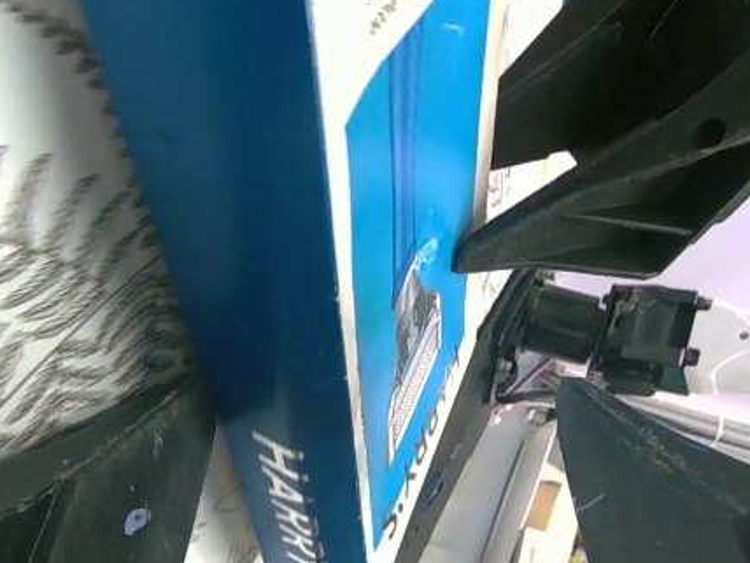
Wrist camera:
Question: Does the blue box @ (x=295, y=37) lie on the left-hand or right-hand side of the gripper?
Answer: left

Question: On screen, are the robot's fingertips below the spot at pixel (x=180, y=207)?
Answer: yes

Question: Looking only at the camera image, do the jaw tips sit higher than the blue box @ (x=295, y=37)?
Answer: no

